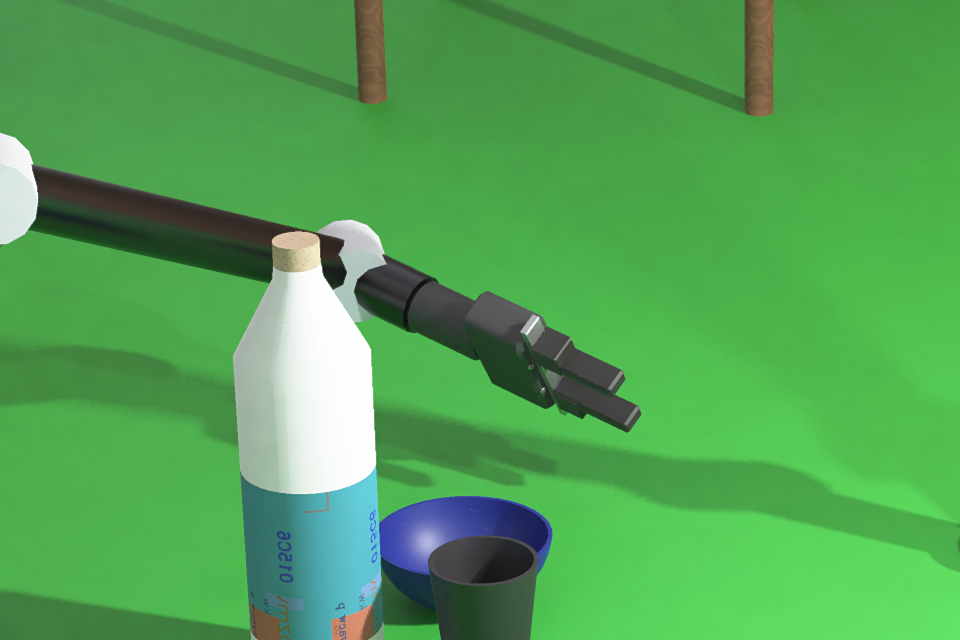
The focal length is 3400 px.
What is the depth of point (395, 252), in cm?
295.6
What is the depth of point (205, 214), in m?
2.42
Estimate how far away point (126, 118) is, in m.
3.30
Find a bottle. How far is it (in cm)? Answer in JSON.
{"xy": [307, 459], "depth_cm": 214.9}
